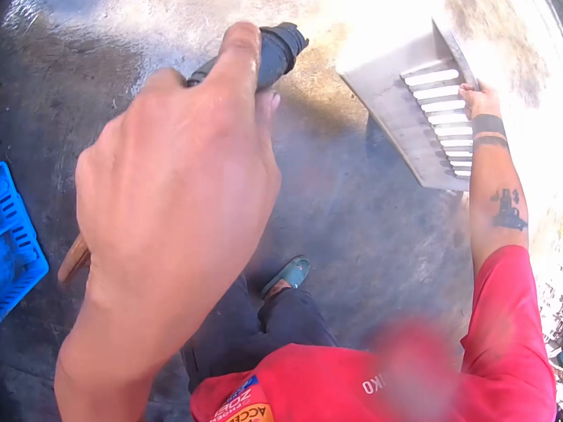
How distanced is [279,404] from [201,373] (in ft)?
1.010

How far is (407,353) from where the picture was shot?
6.027 ft

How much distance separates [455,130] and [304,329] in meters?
0.609

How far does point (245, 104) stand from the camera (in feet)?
0.324

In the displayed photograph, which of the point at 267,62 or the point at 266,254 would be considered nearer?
the point at 267,62

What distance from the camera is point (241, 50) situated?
11.0 centimetres

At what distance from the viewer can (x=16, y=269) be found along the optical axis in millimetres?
732

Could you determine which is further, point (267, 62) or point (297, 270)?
point (297, 270)

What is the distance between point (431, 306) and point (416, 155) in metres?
1.453

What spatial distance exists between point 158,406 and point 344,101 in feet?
5.738

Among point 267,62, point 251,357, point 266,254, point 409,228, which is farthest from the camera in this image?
point 409,228

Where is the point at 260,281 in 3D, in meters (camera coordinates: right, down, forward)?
(-0.089, 0.300, 1.196)

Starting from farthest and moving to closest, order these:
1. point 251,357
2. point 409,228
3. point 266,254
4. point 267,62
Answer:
point 409,228, point 266,254, point 251,357, point 267,62

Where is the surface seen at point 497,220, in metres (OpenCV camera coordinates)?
(0.267, 0.003, 0.278)

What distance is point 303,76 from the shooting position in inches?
37.30

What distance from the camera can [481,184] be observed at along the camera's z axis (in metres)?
0.313

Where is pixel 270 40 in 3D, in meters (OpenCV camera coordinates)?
(-0.004, -0.098, 0.143)

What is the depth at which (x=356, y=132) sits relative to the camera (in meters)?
1.117

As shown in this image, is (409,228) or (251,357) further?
(409,228)

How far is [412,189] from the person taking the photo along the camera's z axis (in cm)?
133.3

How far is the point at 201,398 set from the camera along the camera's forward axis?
428 mm

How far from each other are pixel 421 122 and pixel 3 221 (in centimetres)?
141.1

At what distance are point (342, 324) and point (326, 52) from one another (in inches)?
51.42
